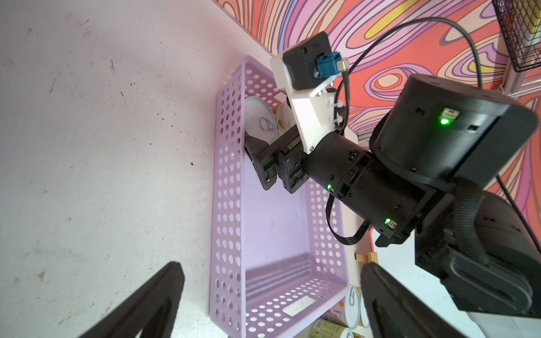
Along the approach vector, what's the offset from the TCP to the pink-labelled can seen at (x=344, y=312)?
about 5.7 inches
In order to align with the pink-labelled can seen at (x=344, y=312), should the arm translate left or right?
right
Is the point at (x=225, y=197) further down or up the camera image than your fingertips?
up
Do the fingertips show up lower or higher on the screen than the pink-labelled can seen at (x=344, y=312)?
higher
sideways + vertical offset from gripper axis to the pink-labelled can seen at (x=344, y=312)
5.6 inches right; 12.5 inches down
